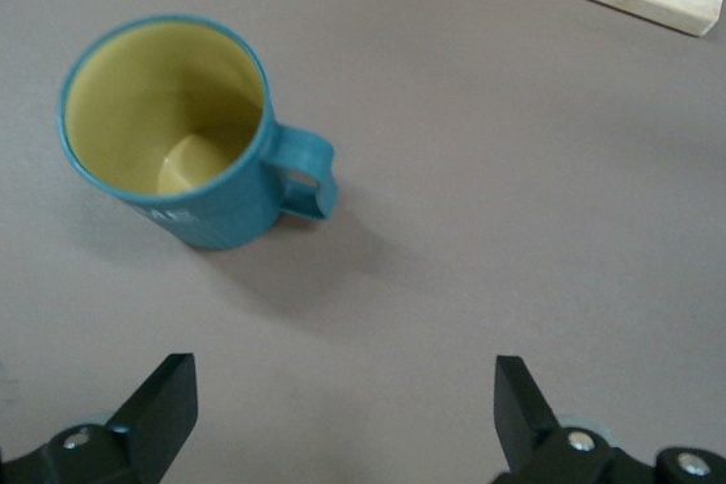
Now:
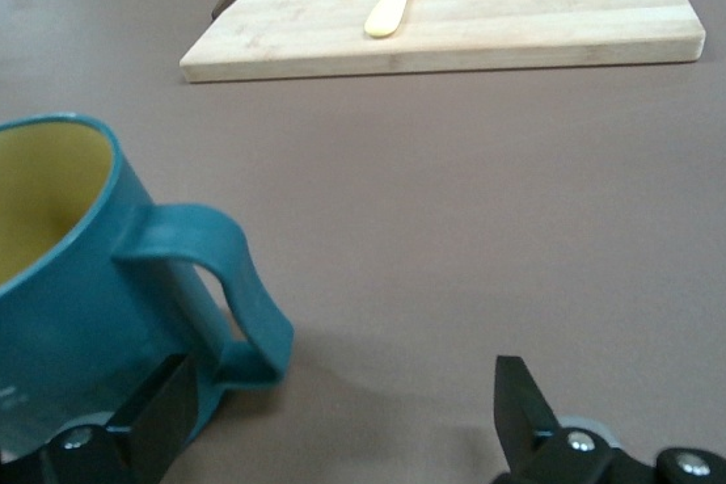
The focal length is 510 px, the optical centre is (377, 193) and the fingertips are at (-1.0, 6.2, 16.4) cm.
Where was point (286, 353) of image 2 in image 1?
[331, 206]
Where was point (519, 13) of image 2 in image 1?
out of view
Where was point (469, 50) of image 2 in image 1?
out of view
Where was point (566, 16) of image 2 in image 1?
out of view
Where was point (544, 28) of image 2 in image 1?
out of view
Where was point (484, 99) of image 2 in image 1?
[520, 13]
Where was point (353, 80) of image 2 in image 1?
out of view
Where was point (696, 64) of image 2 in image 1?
[697, 40]
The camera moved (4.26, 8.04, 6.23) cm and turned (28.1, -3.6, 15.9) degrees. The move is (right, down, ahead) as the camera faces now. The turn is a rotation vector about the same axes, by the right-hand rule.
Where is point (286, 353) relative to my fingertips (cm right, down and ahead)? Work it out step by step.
Match in image 1: (331, 206)
Lens distortion: small
Corrected for the turn = (331, 206) rotated by (-28.1, 3.6, -15.9) degrees = (404, 488)
Shift in y = 488 - 353 = 135 px
Pixels from centre = 488 - 193 = 295 px
Depth = (focal length · move down - pixels from centre · move ahead) / shift = (510 · 8.04 - 295 · 6.23) / 135 = (4100.4 - 1837.85) / 135 = 2262.55 / 135 = 16.8 cm
Right of the camera = (x - centre x) · depth / focal length = (286 - 377) · 16.8 / 510 = -3.0 cm
Down from the camera = (y - centre y) · depth / focal length = (353 - 193) · 16.8 / 510 = 5.3 cm
Offset = (right, down, depth) - fingertips = (-3.0, 5.3, 16.8) - (-1.0, 6.2, 16.4) = (-2.0, -0.9, 0.4) cm
Would closing now pinch that exact spot? yes
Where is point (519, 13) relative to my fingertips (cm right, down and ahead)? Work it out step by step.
Match in image 1: out of view, so can't triangulate
Estimated depth ≈ 32.5 cm
Right of the camera = (x - centre x) · depth / focal length = (519 - 377) · 32.5 / 510 = 9.0 cm
Down from the camera = (y - centre y) · depth / focal length = (13 - 193) · 32.5 / 510 = -11.5 cm
Offset = (right, down, depth) - fingertips = (9.0, -11.5, 32.5) - (-1.0, 6.2, 16.4) = (10.0, -17.7, 16.1) cm
Would closing now pinch that exact spot? no
